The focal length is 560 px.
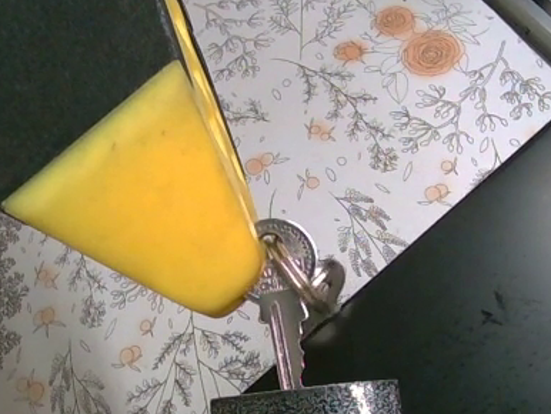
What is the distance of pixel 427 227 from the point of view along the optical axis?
1.025 feet

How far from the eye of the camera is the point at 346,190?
1.112ft

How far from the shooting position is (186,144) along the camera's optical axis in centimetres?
8.9

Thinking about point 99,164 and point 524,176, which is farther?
point 524,176

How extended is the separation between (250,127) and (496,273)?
0.611 feet

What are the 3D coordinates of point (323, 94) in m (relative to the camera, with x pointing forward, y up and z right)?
(0.380, 0.075, 0.033)

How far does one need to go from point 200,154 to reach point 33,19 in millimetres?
35

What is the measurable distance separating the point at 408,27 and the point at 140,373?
28.6cm

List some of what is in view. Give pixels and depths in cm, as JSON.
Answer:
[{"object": "silver key", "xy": [286, 340], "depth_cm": 9.9}]

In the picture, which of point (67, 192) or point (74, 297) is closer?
point (67, 192)

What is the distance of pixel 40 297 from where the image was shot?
14.24 inches

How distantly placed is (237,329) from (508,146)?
191 millimetres

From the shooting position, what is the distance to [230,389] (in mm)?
297

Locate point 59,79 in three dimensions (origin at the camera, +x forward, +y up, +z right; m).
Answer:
(0.090, 0.020, -0.034)

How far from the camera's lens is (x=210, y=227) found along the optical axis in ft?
0.31

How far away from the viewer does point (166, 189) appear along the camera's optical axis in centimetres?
9.0

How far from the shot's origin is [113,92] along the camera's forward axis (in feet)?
0.29
